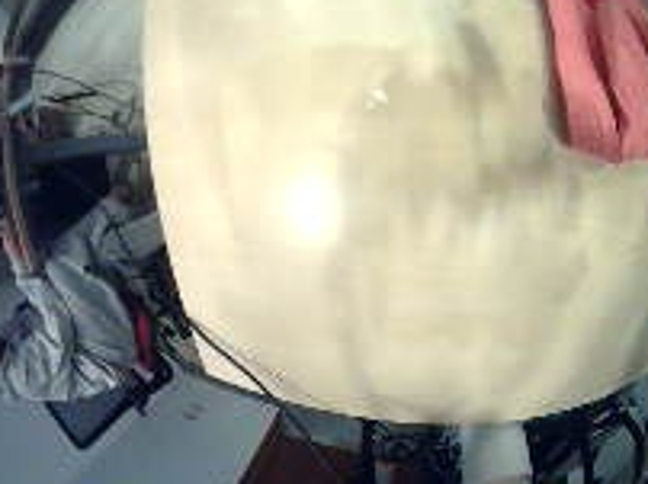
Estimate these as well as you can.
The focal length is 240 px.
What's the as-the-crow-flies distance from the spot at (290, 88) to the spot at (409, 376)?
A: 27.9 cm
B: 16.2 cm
A
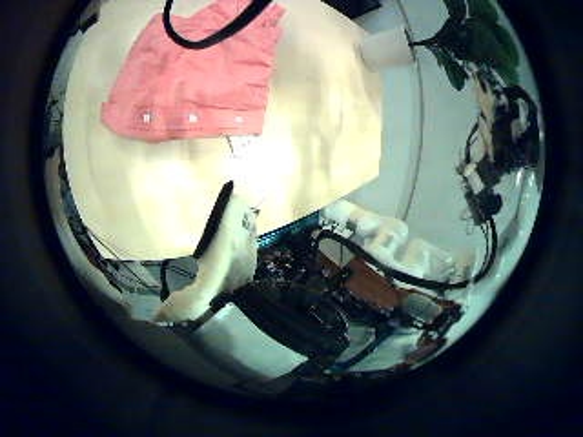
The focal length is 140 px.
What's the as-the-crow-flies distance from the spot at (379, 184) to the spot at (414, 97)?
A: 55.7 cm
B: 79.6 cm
B
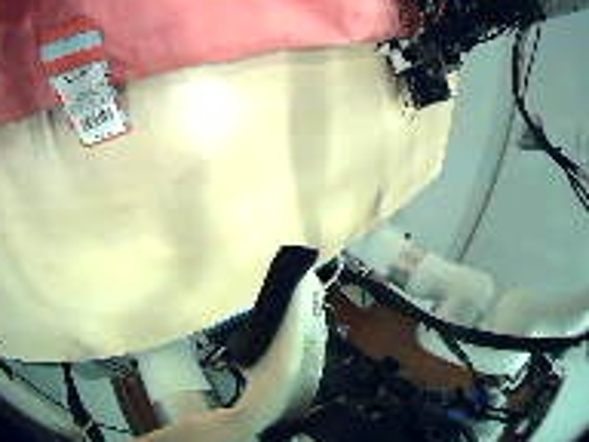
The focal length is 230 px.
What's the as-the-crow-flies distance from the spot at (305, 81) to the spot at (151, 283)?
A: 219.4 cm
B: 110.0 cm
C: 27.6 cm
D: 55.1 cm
C
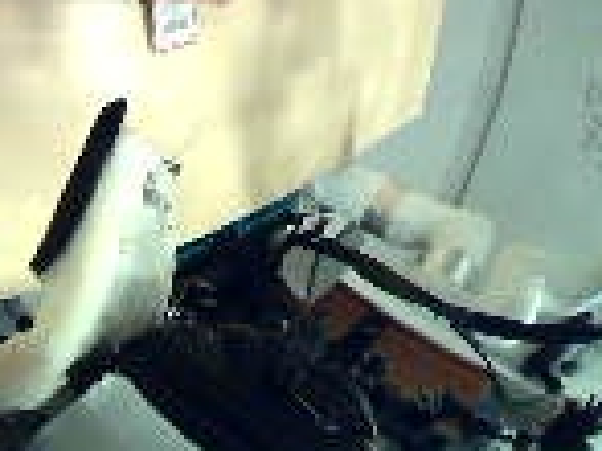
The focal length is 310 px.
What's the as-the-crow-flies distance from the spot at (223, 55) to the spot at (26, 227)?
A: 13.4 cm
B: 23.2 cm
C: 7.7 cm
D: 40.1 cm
B
